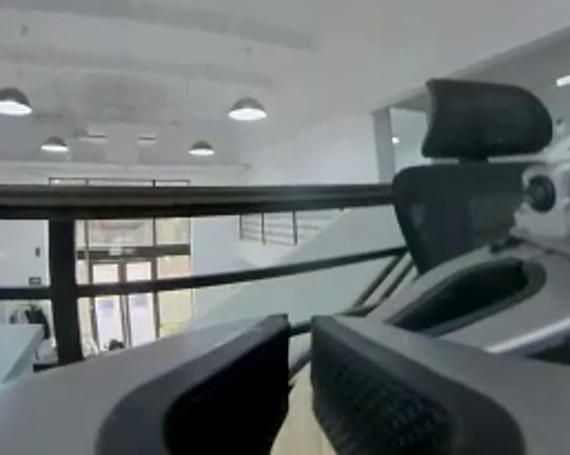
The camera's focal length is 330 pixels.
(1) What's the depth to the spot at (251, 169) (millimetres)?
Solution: The spot at (251, 169) sits about 6924 millimetres away.
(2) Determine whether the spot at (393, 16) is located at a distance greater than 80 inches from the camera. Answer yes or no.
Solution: Yes.
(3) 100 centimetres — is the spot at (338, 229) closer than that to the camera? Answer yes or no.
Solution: No.
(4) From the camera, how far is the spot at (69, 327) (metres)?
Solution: The spot at (69, 327) sits about 0.702 metres away.
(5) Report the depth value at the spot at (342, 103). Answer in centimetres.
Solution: The spot at (342, 103) sits about 445.8 centimetres away.
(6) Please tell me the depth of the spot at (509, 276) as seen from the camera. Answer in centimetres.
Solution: Looks like 13.1 centimetres.
